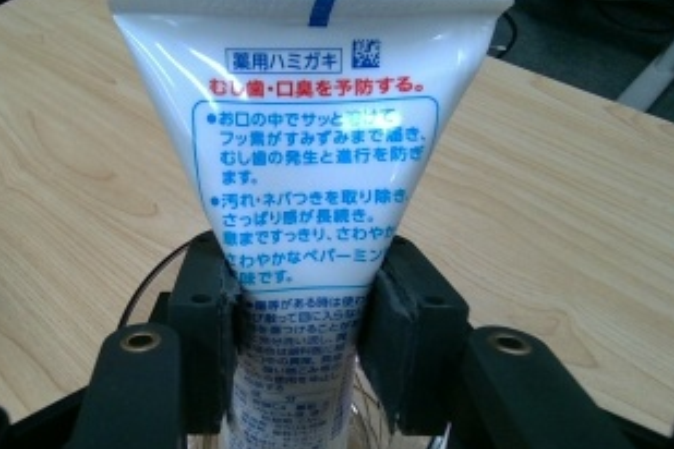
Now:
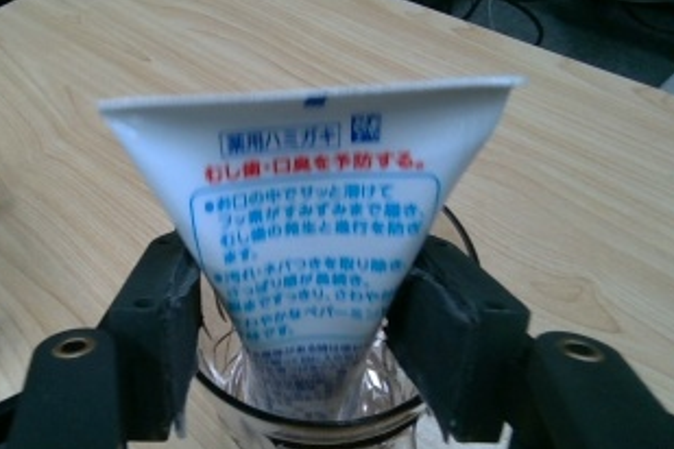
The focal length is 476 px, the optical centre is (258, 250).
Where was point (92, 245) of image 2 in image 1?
[56, 285]
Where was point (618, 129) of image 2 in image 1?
[590, 150]
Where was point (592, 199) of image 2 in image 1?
[566, 224]
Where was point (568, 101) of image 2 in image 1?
[540, 120]
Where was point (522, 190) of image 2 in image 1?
[496, 216]
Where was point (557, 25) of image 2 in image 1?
[531, 22]
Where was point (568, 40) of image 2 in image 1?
[541, 38]
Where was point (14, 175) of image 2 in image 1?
out of view
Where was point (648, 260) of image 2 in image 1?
[623, 288]
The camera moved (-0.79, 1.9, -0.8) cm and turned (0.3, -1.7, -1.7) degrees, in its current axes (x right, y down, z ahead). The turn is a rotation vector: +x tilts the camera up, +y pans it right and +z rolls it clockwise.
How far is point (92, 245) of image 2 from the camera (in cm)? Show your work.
Match in image 1: (56, 285)
Lens distortion: small
With the camera's turn undone = (56, 285) rotated by (-0.3, 1.7, 1.7) degrees = (71, 281)
Shift in y = 281 - 245 = 36 px
Pixels from centre = 281 - 250 = 31 px
Depth = (focal length · move down - pixels from centre · move ahead) / shift = (476 · 1.9 - 31 · (-0.8)) / 36 = (904.4 - (-24.8)) / 36 = 929.2 / 36 = 25.8 cm
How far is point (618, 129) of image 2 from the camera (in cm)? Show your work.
Match in image 1: (590, 150)
Lens distortion: small
With the camera's turn undone = (590, 150) rotated by (-0.3, 1.7, 1.7) degrees = (614, 161)
Shift in y = 161 - 129 = 32 px
Pixels from centre = 161 - 250 = -89 px
Depth = (focal length · move down - pixels from centre · move ahead) / shift = (476 · 1.9 - (-89) · (-0.8)) / 32 = (904.4 - 71.2) / 32 = 833.2 / 32 = 26.0 cm
